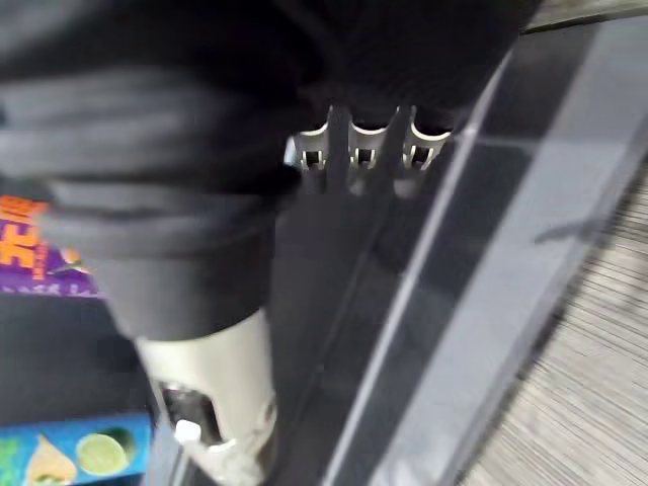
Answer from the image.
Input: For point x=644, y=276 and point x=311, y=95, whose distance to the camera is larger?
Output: Point x=644, y=276
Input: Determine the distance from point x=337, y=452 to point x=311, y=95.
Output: About 0.674 m
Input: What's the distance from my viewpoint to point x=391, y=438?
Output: About 0.513 m
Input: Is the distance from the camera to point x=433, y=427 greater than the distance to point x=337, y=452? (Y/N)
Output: N
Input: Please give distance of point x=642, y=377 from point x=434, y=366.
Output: About 0.256 m
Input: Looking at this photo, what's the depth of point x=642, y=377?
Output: About 0.386 m
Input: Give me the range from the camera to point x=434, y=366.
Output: About 0.479 m
